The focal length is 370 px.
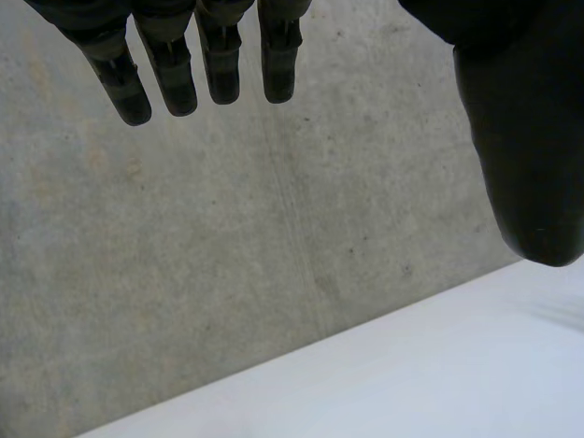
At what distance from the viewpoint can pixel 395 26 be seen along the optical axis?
29.65 inches

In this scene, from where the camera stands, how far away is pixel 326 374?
0.59m

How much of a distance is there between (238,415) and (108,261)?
1.085 ft

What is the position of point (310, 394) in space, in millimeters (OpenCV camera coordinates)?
(28, 264, 547)

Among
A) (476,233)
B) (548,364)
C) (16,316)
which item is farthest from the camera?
(476,233)

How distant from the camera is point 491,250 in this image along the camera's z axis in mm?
838

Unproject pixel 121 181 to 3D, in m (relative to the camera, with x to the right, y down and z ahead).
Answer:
(-0.291, -0.064, 0.622)

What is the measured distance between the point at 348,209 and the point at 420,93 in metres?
0.29

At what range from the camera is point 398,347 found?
615mm

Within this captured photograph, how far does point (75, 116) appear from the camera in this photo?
60.0cm

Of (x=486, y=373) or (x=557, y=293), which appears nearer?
(x=486, y=373)

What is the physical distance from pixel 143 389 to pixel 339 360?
0.35 m

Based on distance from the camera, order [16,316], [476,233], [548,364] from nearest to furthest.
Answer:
[548,364] < [16,316] < [476,233]

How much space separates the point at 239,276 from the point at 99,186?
0.943 feet

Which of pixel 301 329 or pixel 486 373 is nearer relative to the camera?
pixel 486 373

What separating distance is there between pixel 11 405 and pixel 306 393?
482mm

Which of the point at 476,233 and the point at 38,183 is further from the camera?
the point at 476,233

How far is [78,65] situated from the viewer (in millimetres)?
598

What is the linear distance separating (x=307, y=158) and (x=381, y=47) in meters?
0.28

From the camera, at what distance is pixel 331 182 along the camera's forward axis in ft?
2.38

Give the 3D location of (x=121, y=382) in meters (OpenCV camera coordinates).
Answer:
(-0.298, 0.286, 0.634)

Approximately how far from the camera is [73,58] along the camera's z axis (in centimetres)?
59.5

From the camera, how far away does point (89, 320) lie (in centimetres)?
61.7
